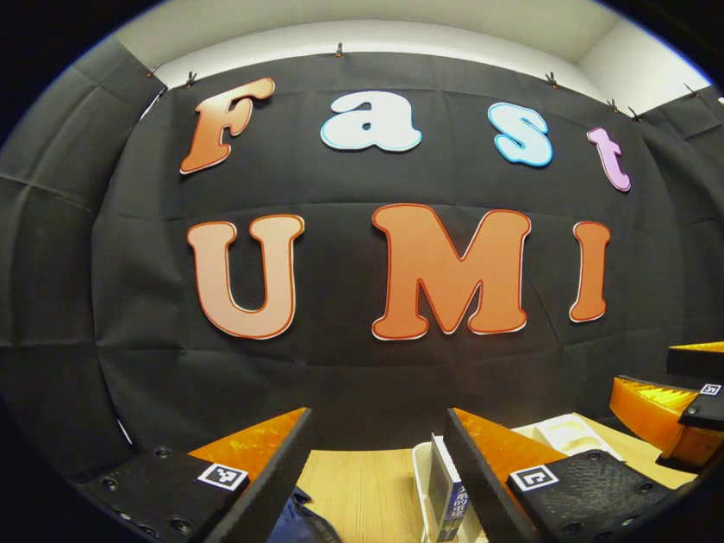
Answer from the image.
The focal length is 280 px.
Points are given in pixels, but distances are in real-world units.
(1) need distance point <474, 183> to point <293, 221>
No need to be exact. Spell it out.
Solution: two hundred ninety-five millimetres
(2) Could you estimate how far point <474, 183> is from the camera? No need to be exact. Spell it out.
Solution: three hundred ninety-nine millimetres
(3) Guess how far point <293, 221> is from the lens. No need to be exact. Spell it out.
Solution: four hundred six millimetres
